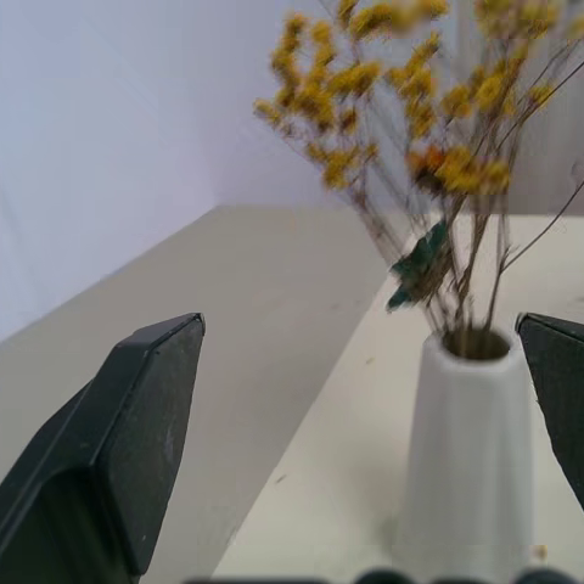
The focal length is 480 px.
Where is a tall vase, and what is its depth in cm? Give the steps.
Location: (466, 511)
Edge pixels: (409, 455), (531, 457)
Size in pixels = √((531 - 409)² + (457 - 455)²) = 122 px
Physical size ≈ 5.8 cm
Depth = focal length · physical size / size in pixels = 480 · 5.8 / 122 = 22.8 cm
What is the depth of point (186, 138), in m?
0.826
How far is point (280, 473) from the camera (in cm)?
34.7
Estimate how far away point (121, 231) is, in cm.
70.9
